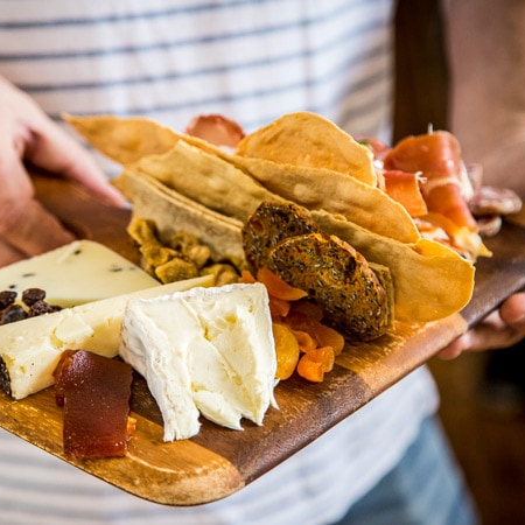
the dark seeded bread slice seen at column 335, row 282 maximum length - 64 millimeters
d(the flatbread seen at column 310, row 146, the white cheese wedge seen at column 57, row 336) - 161 millimeters
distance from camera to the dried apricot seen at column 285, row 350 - 610 millimeters
